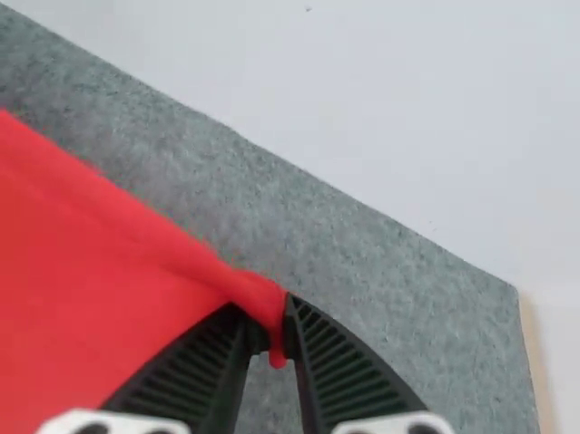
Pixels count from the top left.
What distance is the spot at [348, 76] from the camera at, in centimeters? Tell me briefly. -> Depth: 33.6 centimeters.
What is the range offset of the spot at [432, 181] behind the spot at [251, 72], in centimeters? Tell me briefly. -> 6.2 centimeters.
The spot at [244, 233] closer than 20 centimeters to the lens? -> Nope
